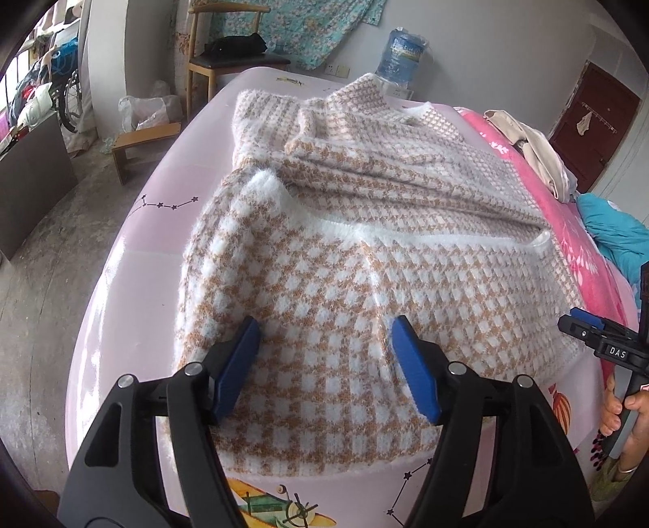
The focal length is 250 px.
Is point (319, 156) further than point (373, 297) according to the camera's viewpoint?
Yes

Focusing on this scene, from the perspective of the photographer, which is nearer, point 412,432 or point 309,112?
point 412,432

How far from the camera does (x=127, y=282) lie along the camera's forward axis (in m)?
0.125

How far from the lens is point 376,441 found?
0.288 feet

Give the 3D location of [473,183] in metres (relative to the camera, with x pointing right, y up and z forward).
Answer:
(0.157, 0.081, 0.226)

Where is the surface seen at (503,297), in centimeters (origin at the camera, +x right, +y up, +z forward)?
(12.7, -2.7, 14.6)

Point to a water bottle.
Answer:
(401,56)

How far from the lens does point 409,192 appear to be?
0.699ft

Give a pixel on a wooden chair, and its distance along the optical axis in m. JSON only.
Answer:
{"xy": [227, 61], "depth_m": 0.726}

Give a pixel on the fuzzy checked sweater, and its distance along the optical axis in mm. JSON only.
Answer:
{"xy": [365, 252], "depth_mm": 155}

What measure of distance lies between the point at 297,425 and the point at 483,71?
2418mm

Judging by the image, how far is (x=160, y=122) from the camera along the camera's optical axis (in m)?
0.879

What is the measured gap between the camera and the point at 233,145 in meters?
0.222

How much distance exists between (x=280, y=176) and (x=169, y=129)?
2.987ft

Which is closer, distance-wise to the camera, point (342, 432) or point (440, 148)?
point (342, 432)

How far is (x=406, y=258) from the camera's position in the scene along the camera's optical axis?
153 millimetres

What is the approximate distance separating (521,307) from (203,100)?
5.659 ft

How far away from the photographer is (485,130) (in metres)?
0.508

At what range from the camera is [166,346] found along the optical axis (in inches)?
4.37

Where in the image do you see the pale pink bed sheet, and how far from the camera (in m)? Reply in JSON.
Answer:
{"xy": [134, 260], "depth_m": 0.134}

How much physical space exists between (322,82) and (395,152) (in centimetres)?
37.9
